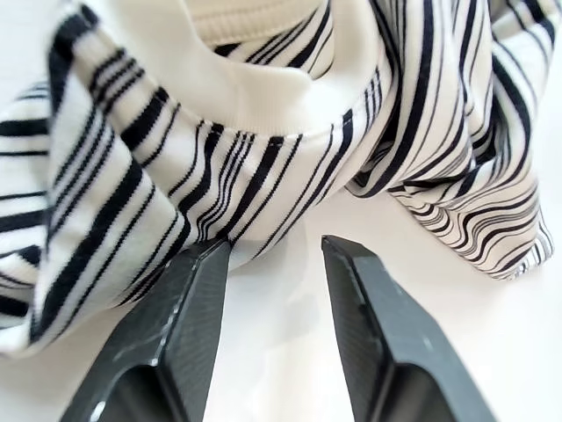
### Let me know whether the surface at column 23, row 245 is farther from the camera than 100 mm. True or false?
false

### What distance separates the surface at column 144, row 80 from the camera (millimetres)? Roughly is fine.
about 60 mm

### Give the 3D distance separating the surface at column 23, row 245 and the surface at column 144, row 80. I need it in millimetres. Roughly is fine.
about 46 mm

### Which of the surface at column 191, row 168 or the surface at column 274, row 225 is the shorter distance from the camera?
the surface at column 191, row 168

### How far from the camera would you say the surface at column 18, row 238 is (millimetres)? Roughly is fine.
about 59 mm

